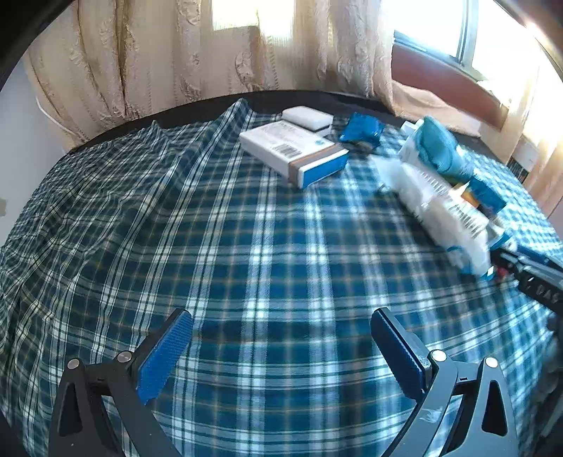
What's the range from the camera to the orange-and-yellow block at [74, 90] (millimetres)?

The camera can't see the orange-and-yellow block from here.

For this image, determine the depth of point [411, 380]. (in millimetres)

around 61 mm

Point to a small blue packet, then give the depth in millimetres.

[360, 129], 230 mm

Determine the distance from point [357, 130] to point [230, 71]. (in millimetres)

around 299 mm

